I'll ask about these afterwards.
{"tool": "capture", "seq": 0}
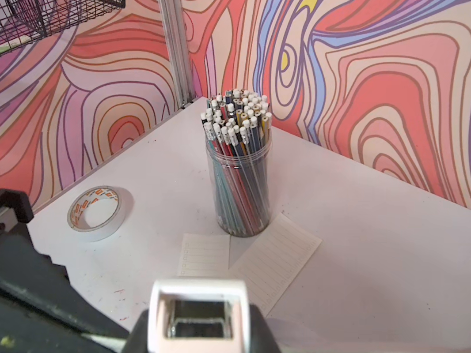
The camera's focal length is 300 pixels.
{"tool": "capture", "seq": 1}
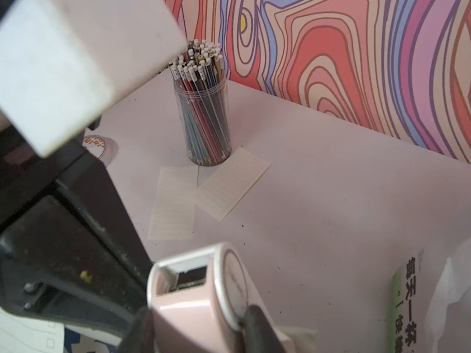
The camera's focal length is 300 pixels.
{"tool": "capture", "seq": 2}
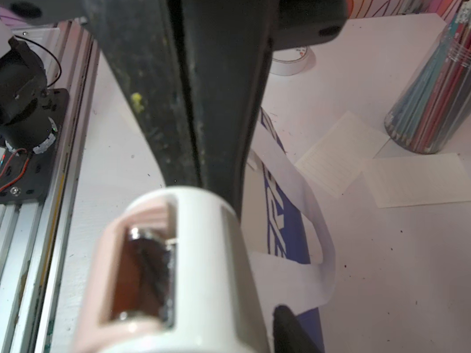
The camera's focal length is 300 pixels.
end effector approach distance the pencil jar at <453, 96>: 28.7 cm
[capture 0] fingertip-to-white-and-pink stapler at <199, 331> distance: 0.8 cm
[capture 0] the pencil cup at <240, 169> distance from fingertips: 26.8 cm
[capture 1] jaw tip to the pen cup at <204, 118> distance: 39.1 cm
